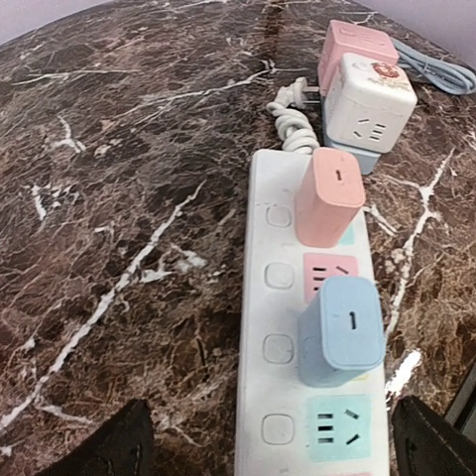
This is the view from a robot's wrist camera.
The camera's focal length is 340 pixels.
If the image were rotated a full 360 degrees, which side would the light-blue charger plug near <340, 326> be on, left or right?
(A) right
(B) left
Answer: A
Compared with the light-blue charger plug near <340, 326>, does the white cube near <371, 99> need the focus ring turned more toward minimum focus?
(A) no
(B) yes
Answer: A
Would it be wrong to say the gripper is to the left of the white cube near <371, 99> in the wrist camera image?
(A) yes
(B) no
Answer: B
Splitting the photo down the middle, which half would be safe to throw away if the light-blue charger plug near <340, 326> is needed, left or right?
(A) left
(B) right
Answer: A
As a diptych made by cutting this image in two, which panel omits the pink charger plug near <331, 195>, left or right?
(A) left
(B) right
Answer: A
